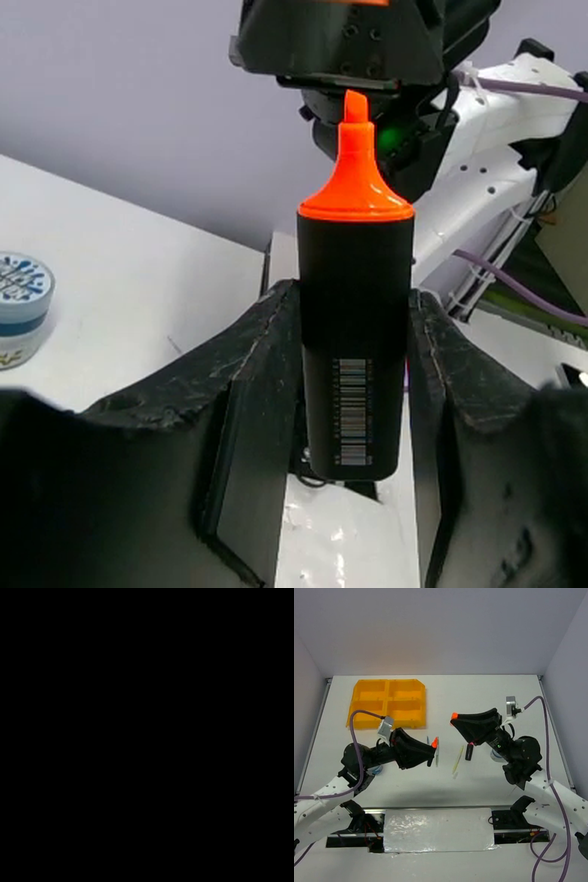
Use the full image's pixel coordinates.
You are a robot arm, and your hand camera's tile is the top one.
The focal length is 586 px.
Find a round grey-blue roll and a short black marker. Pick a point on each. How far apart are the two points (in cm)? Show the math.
Round grey-blue roll: at (0, 309), depth: about 42.5 cm
Short black marker: at (355, 337), depth: about 14.0 cm
Offset across the image: about 27.4 cm
Depth offset = 42.5 - 14.0 = 28.5 cm
Straight-line distance = sqrt(offset across the image^2 + depth offset^2) = sqrt(27.4^2 + 28.5^2) = 39.5 cm
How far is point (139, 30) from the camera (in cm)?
67.1
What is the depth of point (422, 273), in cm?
53.1
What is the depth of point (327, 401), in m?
0.15
